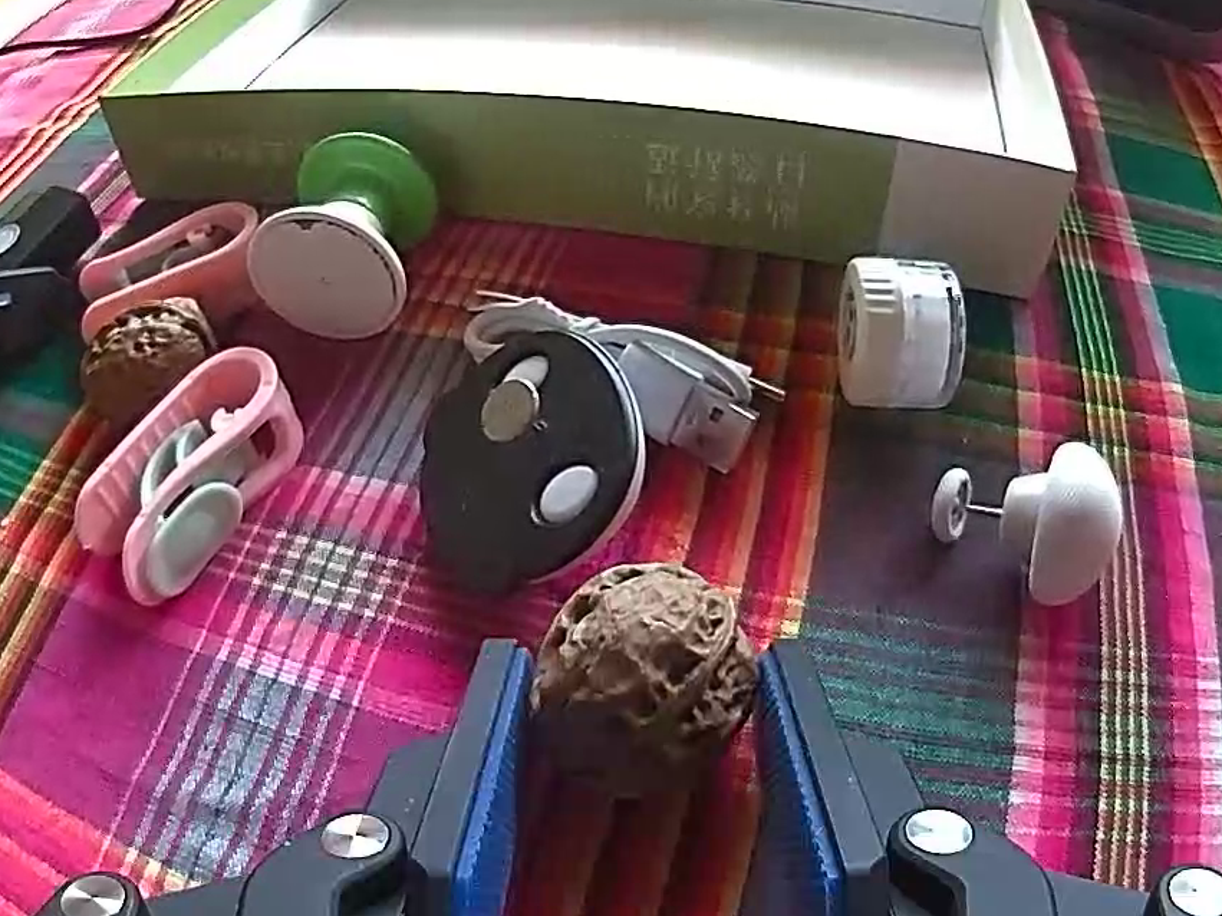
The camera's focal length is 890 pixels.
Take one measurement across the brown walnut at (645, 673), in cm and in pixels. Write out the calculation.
True size ≈ 3.1 cm
Edge pixels: (561, 770), (721, 587)
Size in the image = √((721 - 561)² + (770 - 587)²) = 243 px
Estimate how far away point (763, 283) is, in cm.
18.3
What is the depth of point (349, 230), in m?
0.15
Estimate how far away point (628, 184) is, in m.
0.18
